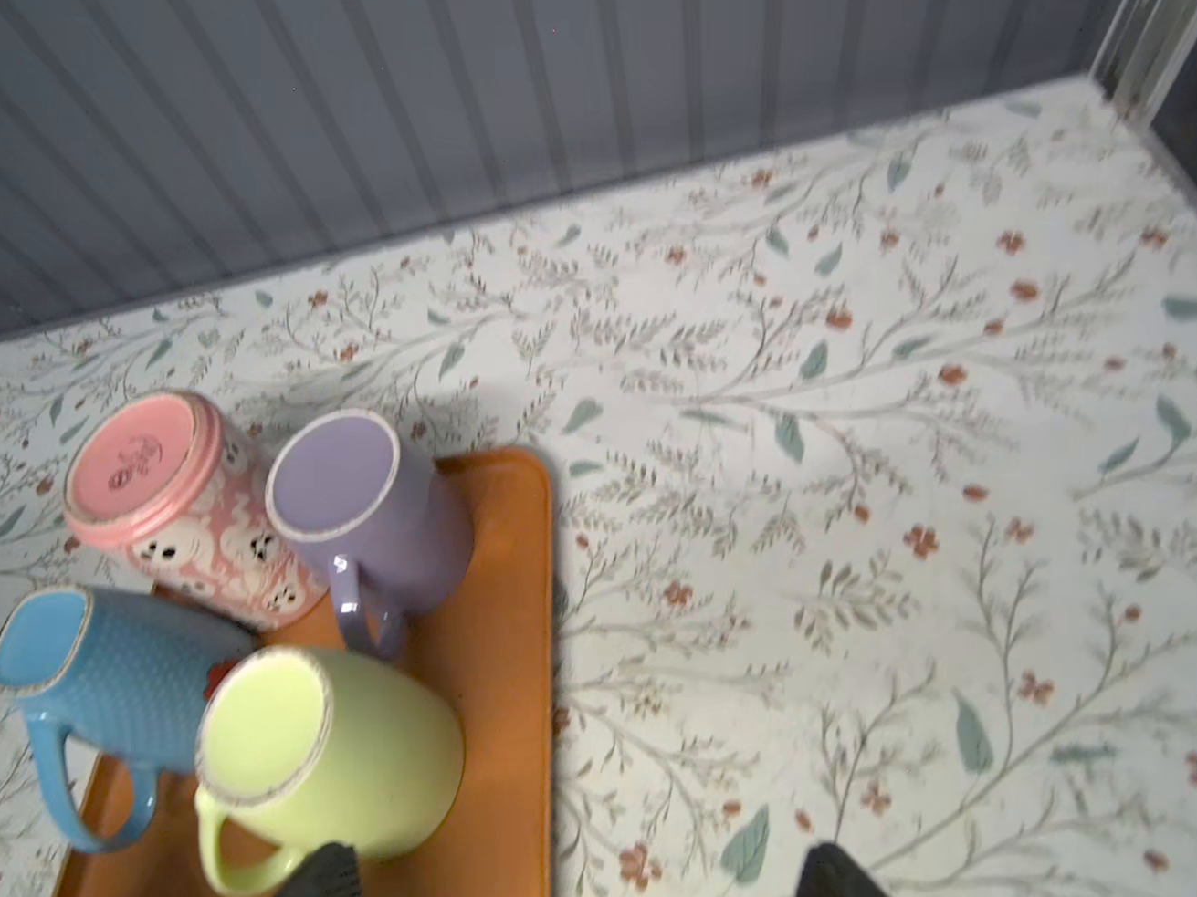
From the camera's view, a person staring at the light blue dotted mug at (110,666) hears 'look at the purple mug at (371,518)'. Which way do they turn, right or left?
right
Counting the purple mug at (371,518) and the pink ghost-print mug at (164,484), how many lie further right in the image than the pink ghost-print mug at (164,484): none or one?
one
Suppose you stand behind the camera facing the same way. Which shoulder, right or left, is the light blue dotted mug at (110,666) farther from?
right
